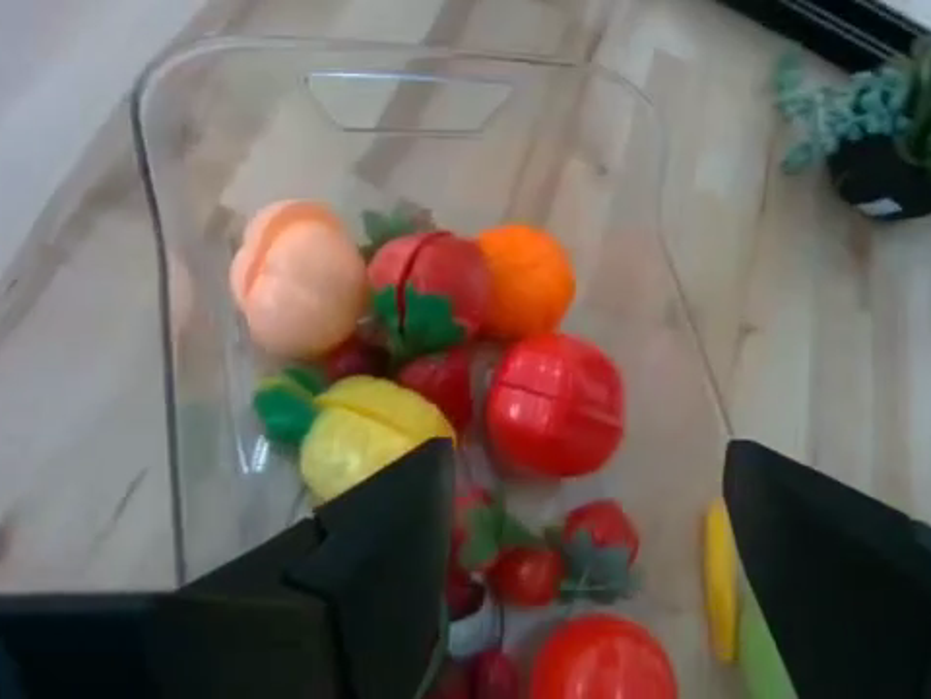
Q1. If the yellow fruit at (365, 432) got shoved away from the red tomato at (553, 404), would it move to the right from the camera's view?
A1. no

Q2. To approach the yellow fruit at (365, 432) from its side facing away from the gripper, should you come in from the right or left, in the camera's view?
A2. left

